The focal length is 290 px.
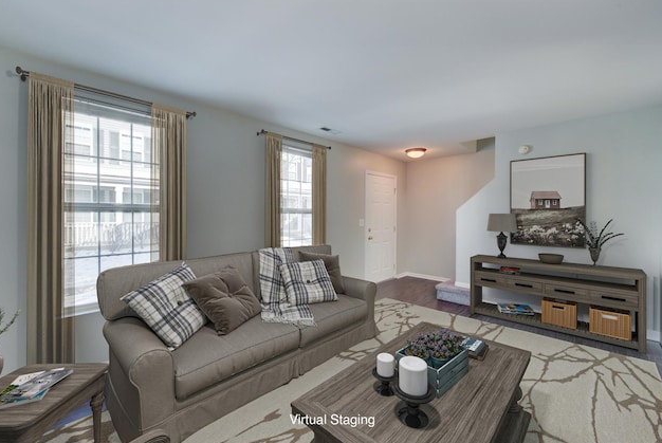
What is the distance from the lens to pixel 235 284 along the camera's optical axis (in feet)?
7.78

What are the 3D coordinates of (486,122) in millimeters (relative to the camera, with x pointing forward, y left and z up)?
(3589, -1946, 1241)

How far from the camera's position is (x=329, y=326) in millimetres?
2487

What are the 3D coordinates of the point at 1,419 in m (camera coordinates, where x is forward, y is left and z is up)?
(1.09, 1.23, -0.74)

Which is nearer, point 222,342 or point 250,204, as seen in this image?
point 222,342

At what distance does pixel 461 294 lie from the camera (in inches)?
166

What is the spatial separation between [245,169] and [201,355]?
2.23m

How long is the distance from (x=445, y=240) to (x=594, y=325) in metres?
2.65

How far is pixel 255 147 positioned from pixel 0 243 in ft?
7.64

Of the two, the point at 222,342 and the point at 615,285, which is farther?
the point at 615,285

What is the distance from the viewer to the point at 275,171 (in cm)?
366

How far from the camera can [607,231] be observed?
3.35 metres

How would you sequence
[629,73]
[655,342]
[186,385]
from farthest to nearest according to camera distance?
[655,342] > [629,73] > [186,385]

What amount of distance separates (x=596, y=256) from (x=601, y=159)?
1146 millimetres

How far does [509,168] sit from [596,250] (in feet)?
4.58

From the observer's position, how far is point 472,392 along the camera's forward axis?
145 cm

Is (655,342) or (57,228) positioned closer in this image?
(57,228)

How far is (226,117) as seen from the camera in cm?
330

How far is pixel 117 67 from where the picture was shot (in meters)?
2.32

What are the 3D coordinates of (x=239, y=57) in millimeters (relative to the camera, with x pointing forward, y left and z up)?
(2175, 692, 1238)

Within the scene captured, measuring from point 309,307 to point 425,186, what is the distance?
4058 millimetres

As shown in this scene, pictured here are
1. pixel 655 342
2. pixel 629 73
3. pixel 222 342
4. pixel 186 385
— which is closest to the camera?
pixel 186 385

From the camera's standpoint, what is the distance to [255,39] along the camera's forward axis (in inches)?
76.6
